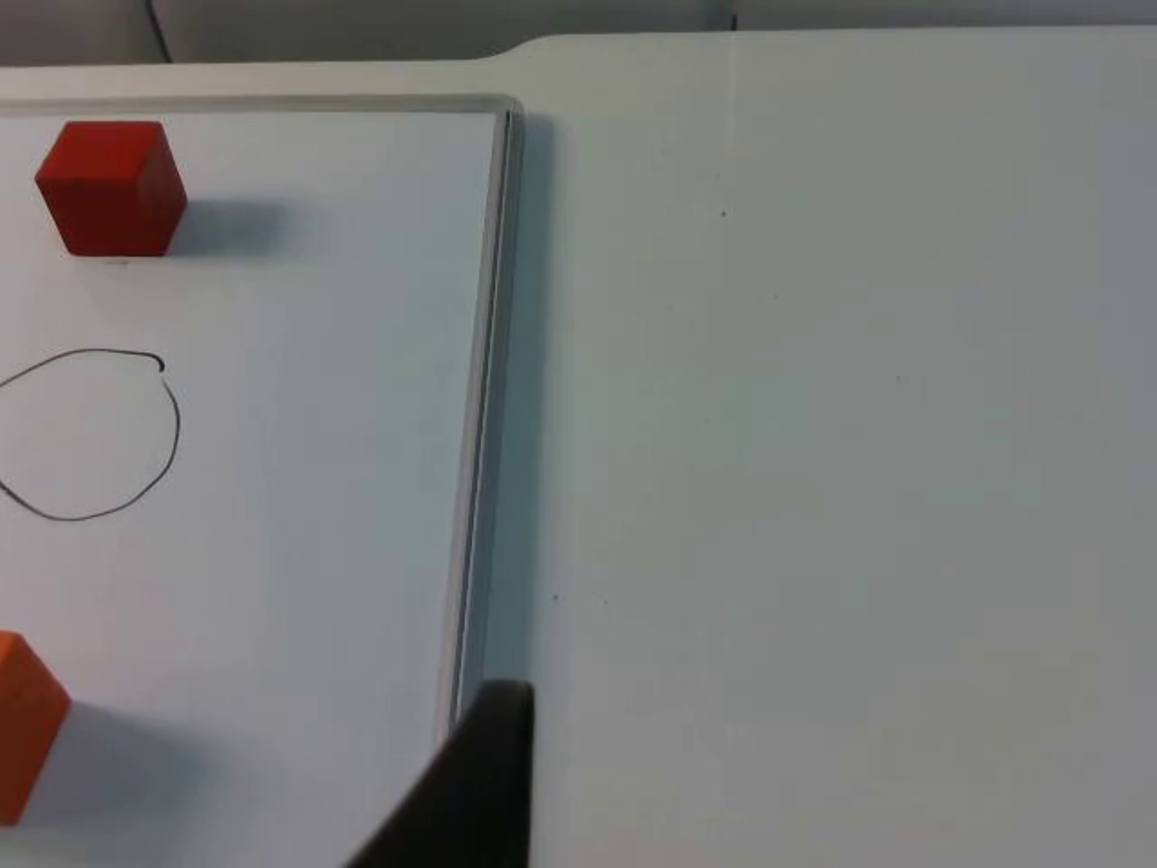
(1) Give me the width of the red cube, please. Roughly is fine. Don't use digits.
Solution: Seven centimetres
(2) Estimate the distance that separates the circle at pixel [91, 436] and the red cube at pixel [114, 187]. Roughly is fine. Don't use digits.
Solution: Thirteen centimetres
